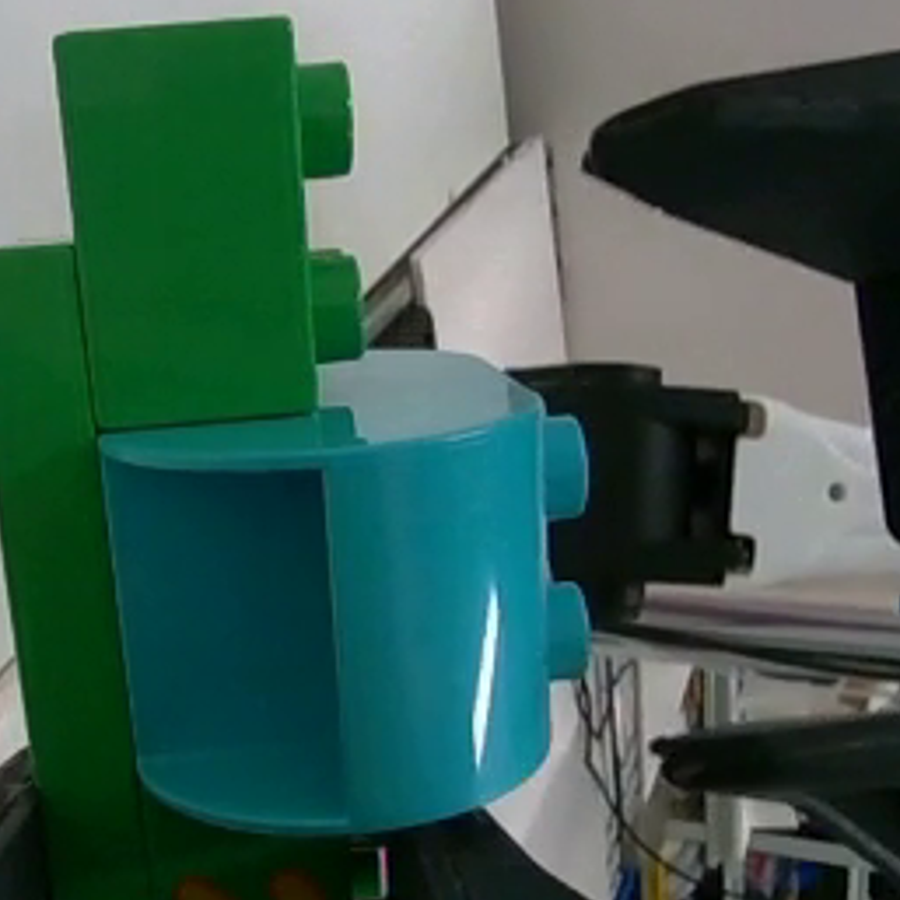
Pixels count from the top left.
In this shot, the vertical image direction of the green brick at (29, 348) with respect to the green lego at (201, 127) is down.
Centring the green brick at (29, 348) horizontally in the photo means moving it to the right.
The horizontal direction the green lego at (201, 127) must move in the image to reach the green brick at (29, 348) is left.
